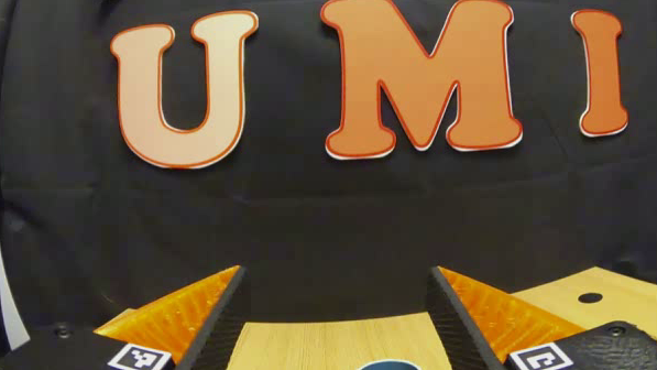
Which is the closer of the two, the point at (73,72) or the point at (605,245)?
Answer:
the point at (73,72)
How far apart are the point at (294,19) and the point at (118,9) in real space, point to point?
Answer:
about 347mm
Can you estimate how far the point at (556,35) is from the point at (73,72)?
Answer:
about 942mm
